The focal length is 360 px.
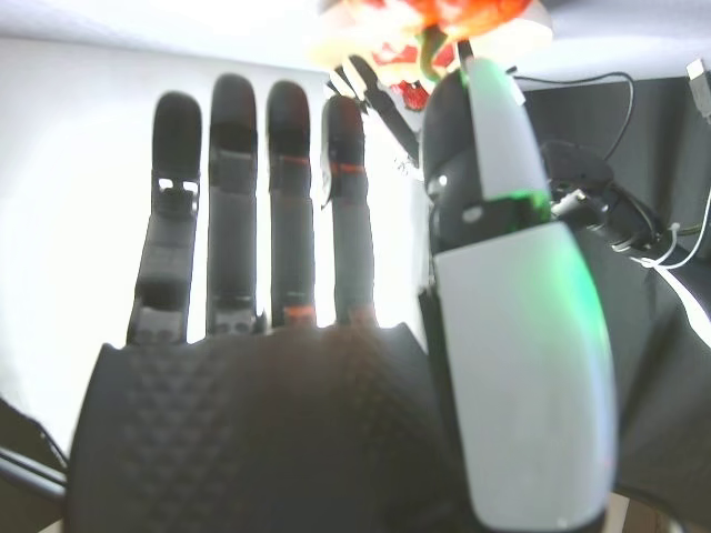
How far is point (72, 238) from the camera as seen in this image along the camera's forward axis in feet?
0.958

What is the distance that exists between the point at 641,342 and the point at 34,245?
998mm

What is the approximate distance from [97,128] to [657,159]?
2.802 ft

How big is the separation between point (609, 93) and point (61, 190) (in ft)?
2.791

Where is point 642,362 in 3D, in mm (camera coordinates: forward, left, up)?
(740, -621, -166)

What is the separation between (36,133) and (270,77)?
0.237 m

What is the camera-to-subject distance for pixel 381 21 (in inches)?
4.80

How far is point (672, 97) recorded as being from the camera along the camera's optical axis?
22.95 inches

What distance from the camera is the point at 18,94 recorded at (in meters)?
0.244

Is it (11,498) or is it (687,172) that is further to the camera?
(687,172)

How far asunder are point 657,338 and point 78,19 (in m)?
0.997

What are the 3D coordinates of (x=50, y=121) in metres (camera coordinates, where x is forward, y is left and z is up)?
(0.262, 0.241, 0.130)

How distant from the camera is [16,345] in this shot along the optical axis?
0.277 meters

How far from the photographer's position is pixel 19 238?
26.4cm

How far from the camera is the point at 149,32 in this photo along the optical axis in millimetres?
264

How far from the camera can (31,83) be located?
24.8cm

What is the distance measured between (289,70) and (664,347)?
870 millimetres

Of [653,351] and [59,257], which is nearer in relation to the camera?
[59,257]

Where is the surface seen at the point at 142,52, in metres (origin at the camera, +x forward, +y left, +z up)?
(0.298, 0.189, 0.206)

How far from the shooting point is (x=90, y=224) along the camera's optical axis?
300 millimetres

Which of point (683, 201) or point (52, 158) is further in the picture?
point (683, 201)
